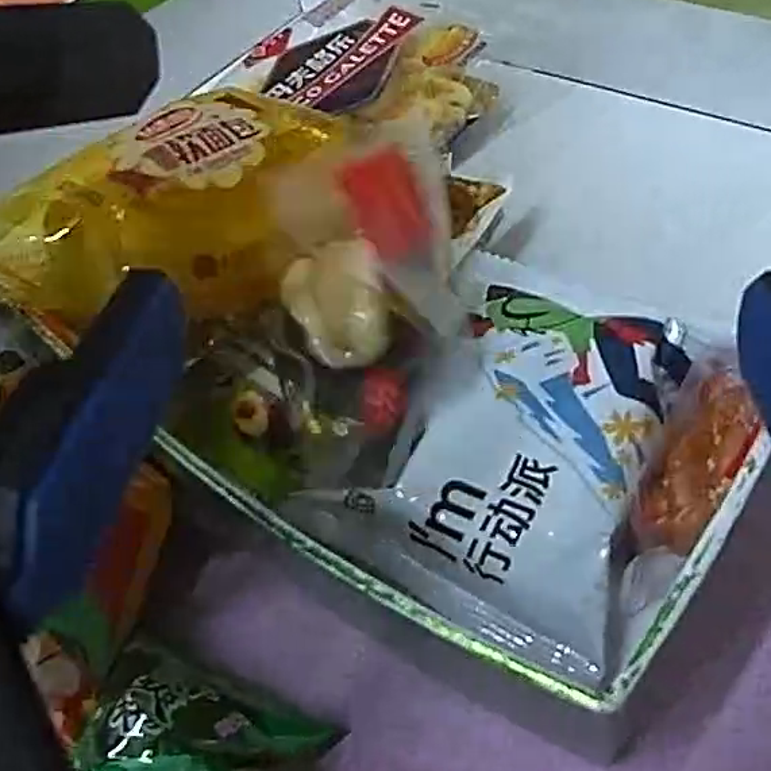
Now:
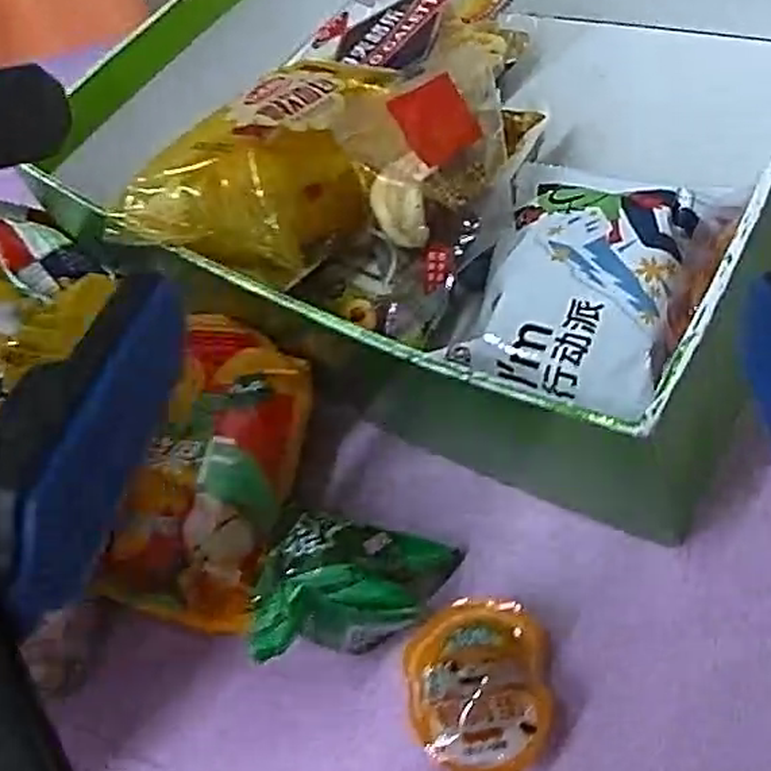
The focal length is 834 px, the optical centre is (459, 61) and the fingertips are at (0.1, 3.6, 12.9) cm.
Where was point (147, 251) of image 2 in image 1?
out of view
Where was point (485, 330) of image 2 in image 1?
[398, 478]
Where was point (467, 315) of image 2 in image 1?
[377, 453]
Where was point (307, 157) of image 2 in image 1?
[201, 222]
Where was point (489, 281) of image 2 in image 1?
[410, 412]
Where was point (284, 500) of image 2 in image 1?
[124, 637]
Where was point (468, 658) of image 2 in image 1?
out of view
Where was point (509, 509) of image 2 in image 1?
[407, 687]
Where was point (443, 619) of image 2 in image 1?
out of view
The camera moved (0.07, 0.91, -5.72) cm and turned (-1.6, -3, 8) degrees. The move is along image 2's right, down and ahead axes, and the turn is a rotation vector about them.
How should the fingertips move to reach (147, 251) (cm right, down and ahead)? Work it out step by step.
Same point in image 1: out of view, so can't triangulate
Estimated depth ≈ 23.7 cm
Right of the camera ≈ -9.5 cm
Down from the camera ≈ 5.8 cm
Offset = (right, down, depth) − fingertips = (-9.5, 5.8, 23.7) − (0.1, 3.6, 12.9) = (-9.6, 2.2, 10.8) cm
Would closing now pinch that exact spot? no
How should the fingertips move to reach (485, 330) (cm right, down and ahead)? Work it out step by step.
Same point in image 1: (398, 478)
Lens distortion: too large to triangulate
Estimated depth ≈ 21.3 cm
Right of the camera ≈ 0.7 cm
Down from the camera ≈ 7.1 cm
Offset = (right, down, depth) − fingertips = (0.7, 7.1, 21.3) − (0.1, 3.6, 12.9) = (0.6, 3.5, 8.4) cm
Would closing now pinch that exact spot? no
